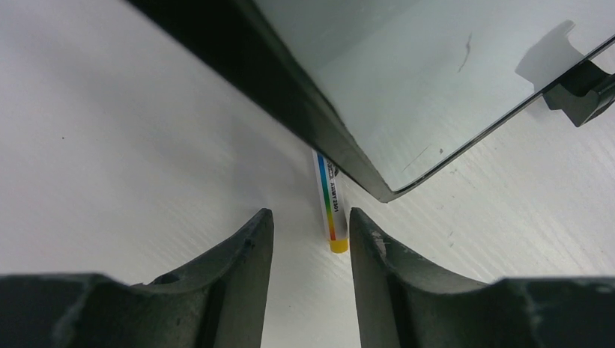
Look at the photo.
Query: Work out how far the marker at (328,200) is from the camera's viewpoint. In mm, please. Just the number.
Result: 150
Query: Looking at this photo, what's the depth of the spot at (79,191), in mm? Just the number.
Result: 146
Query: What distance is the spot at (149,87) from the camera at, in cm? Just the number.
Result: 13.6
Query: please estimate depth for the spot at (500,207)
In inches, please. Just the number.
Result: 6.2
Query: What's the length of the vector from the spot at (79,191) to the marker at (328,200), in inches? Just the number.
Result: 4.4
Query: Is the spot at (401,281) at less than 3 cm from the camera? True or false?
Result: false
